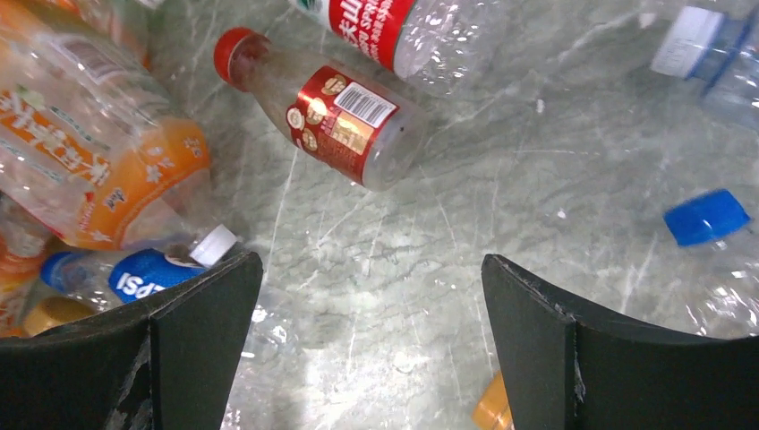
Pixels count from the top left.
**Question:** If someone behind the camera can't find the yellow cap at (56, 311), should I say check to the left or right of the red-capped bottle at (349, 121)?
**Answer:** left

**Question:** Filling the blank in 'the yellow cap at (56, 311) is to the ___ of the red-capped bottle at (349, 121)', which word makes it true, left or right?
**Answer:** left

